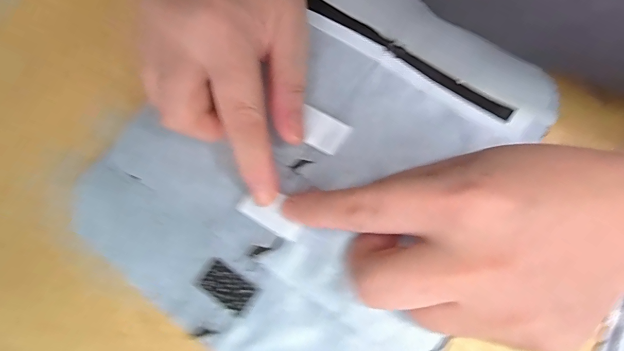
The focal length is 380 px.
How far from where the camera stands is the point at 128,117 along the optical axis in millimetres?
212

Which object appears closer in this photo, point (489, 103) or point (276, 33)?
point (276, 33)

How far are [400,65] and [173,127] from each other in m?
0.128

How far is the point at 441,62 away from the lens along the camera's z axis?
21.7cm

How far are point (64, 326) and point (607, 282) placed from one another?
233mm

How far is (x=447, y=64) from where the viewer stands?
0.712 ft

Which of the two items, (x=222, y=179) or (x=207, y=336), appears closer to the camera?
(x=207, y=336)

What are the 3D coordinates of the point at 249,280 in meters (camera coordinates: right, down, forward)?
(-0.030, 0.051, 0.183)

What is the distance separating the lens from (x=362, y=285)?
14.6 cm

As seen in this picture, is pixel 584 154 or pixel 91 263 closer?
pixel 584 154

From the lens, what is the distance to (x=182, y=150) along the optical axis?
20.6 centimetres

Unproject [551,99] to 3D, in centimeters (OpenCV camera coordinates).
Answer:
(13.0, -4.1, 20.3)

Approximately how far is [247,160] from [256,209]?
0.092 ft

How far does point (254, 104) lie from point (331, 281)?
0.091 meters

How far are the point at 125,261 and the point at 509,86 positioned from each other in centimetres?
22.4

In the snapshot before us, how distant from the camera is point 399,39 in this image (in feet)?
0.727

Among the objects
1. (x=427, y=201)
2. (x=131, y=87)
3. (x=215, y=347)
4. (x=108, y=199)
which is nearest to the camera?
(x=427, y=201)

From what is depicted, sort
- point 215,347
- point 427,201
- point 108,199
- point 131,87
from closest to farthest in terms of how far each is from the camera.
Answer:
point 427,201
point 215,347
point 108,199
point 131,87

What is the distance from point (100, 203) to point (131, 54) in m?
0.089

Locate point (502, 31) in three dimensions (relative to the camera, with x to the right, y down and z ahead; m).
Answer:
(0.086, -0.065, 0.169)

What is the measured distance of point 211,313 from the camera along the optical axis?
17.9 cm

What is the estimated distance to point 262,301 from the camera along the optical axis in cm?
18.0

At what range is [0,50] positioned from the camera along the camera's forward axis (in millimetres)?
228
